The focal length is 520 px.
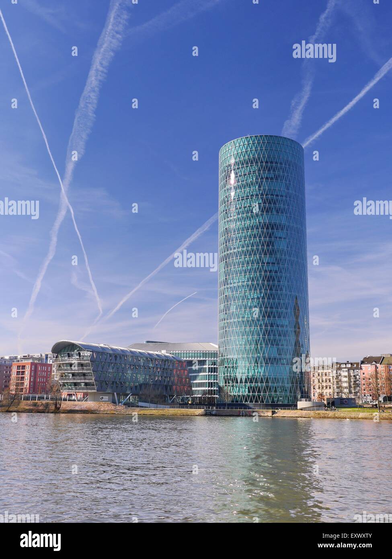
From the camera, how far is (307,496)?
3075 centimetres

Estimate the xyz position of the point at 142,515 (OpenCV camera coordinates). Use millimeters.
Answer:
(-2702, 11828, 26047)

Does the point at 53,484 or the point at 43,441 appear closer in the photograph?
the point at 53,484

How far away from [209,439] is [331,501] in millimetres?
41357

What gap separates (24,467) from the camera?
40.7 m

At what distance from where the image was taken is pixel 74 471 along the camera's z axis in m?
39.3

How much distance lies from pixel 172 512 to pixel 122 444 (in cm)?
3623

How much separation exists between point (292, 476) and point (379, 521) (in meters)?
13.9

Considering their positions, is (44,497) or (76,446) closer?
(44,497)

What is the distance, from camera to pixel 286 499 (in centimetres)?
2991

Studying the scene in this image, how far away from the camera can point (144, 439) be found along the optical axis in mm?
68125

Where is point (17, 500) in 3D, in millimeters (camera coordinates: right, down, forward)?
(-9829, 12192, 28656)

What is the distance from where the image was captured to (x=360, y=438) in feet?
238

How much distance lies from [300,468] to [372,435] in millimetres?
41175

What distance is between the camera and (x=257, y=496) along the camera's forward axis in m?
30.6

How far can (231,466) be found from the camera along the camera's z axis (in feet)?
142

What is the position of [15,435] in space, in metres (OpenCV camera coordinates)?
(-25.21, 21.81, 72.69)

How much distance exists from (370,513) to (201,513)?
8.67 meters

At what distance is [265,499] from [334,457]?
2327 cm
